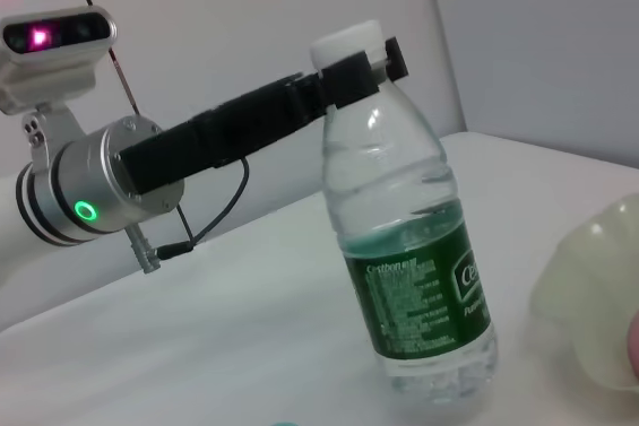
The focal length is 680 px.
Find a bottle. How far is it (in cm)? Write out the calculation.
Location: (388, 182)
Edges: (344, 31), (451, 402)
Apparent size = sqrt((451 - 344)^2 + (402 - 31)^2) = 386 px
Physical size ≈ 18.4 cm
Depth = focal length * physical size / apparent size = 680 * 18.4 / 386 = 32.4 cm
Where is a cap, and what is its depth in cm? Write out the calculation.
Location: (363, 36)
Edges: (312, 58), (383, 39)
Apparent size = sqrt((383 - 312)^2 + (58 - 39)^2) = 73 px
Physical size ≈ 3.1 cm
Depth = focal length * physical size / apparent size = 680 * 3.1 / 73 = 28.9 cm
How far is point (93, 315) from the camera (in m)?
0.689
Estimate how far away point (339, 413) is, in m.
0.425
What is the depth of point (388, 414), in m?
0.410
